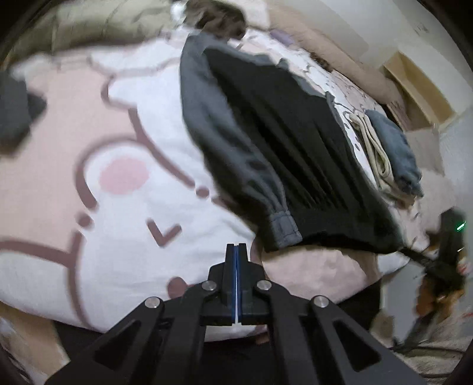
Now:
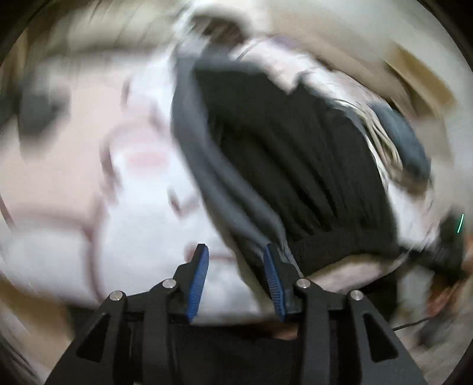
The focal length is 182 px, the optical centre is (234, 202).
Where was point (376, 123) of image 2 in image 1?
[370, 131]
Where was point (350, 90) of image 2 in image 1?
[346, 93]
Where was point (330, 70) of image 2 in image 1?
[325, 70]
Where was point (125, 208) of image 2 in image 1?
[103, 231]
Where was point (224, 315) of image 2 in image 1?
[205, 336]
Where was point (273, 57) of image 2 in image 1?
[269, 53]
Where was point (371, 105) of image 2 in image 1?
[366, 111]
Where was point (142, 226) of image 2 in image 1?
[121, 251]
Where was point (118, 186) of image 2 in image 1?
[94, 205]
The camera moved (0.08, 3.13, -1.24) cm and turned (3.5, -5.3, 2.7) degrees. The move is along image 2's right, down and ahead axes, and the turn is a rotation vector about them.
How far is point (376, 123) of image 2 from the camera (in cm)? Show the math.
Match in image 1: (370, 131)
Lens distortion: too large to triangulate
Estimated depth ≈ 38.3 cm
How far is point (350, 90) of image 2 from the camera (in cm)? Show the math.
Match in image 1: (346, 93)
Lens distortion: too large to triangulate
Estimated depth ≈ 63.8 cm
